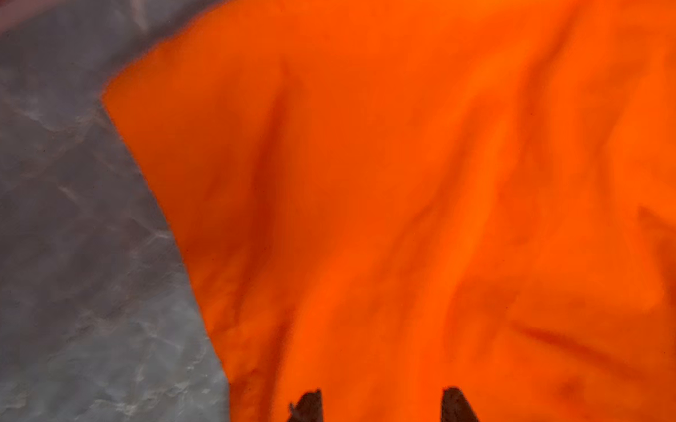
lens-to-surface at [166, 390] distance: 8 in
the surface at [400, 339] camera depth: 8 in
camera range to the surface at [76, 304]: 9 in
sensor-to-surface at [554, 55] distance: 8 in
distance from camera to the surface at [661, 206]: 8 in
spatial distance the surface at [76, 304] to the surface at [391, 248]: 7 in
